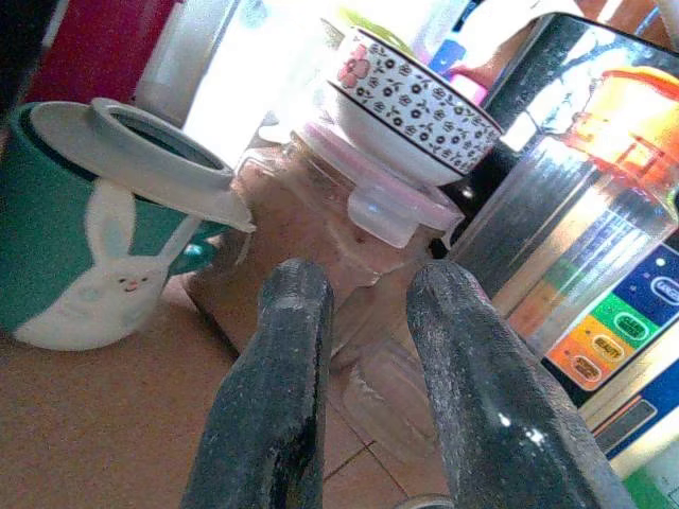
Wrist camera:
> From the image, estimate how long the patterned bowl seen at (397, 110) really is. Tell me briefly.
Best guess, 9.2 cm.
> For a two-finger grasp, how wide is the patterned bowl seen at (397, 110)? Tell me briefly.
About 4.7 cm.
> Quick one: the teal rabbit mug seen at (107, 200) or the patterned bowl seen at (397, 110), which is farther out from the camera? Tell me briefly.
The patterned bowl is further away.
